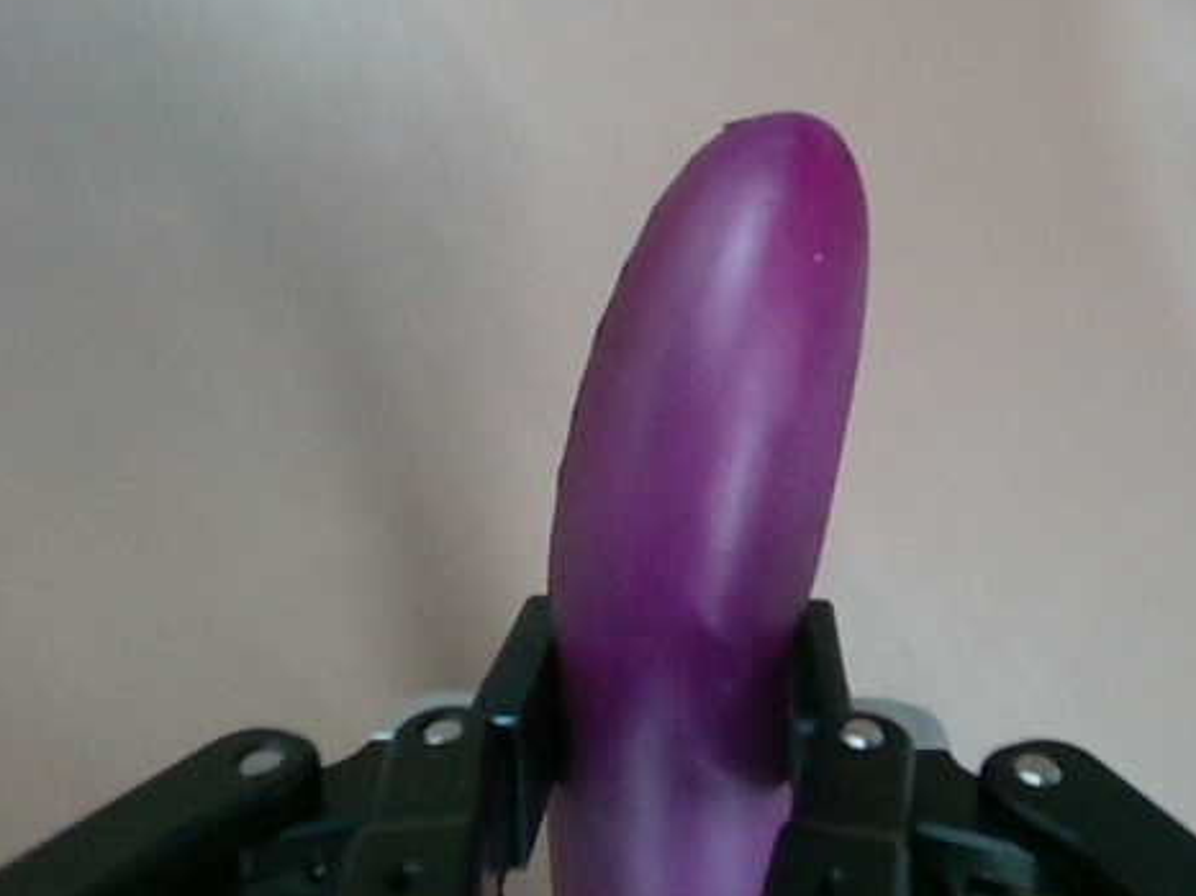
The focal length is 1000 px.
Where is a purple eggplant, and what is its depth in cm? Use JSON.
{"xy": [707, 437], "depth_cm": 12.3}
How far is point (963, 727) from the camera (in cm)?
35.9
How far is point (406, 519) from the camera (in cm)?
33.3
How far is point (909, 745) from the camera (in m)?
0.116
